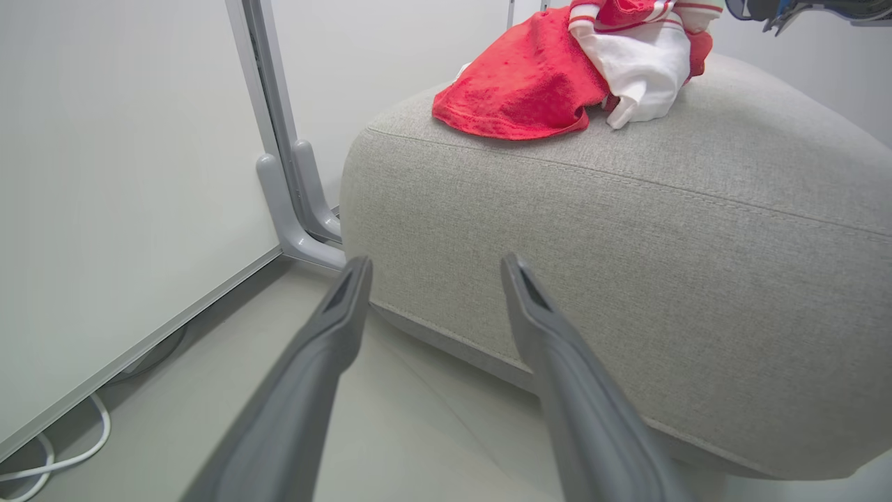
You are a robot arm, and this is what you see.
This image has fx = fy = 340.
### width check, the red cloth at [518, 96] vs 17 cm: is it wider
Nope.

